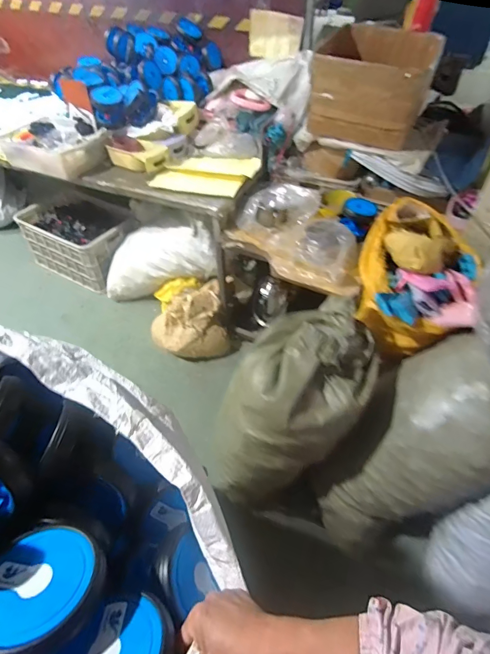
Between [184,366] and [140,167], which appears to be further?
[184,366]

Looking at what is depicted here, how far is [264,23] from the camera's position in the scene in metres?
1.824

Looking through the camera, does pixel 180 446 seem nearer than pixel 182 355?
Yes

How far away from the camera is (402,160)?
139.1 cm

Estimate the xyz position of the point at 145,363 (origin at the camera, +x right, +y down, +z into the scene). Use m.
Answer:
(-0.466, 0.173, 1.797)

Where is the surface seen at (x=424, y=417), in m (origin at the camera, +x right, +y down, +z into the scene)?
(0.472, 0.238, 1.007)

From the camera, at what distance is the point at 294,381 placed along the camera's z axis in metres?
0.963

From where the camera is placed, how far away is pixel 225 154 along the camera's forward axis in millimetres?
1722

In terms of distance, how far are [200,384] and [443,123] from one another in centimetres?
153.1

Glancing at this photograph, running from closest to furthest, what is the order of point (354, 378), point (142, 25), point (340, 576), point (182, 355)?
point (354, 378) < point (340, 576) < point (182, 355) < point (142, 25)

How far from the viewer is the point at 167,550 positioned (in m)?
0.489

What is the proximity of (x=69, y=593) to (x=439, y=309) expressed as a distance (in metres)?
1.090

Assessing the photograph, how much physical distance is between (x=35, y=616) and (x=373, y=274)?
3.802ft

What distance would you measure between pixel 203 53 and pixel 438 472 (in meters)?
2.195

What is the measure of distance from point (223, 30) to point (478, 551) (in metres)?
2.399

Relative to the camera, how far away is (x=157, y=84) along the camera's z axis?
1.838 metres

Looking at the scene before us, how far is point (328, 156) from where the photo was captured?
155.7cm

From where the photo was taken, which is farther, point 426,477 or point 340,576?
point 340,576

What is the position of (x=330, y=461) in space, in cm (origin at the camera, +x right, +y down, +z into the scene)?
(29.8, 46.6, 132.3)

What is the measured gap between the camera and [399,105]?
4.199 ft

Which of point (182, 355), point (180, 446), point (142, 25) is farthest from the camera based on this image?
point (142, 25)

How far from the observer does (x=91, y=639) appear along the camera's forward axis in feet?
1.298

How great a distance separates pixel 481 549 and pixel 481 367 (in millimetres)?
518
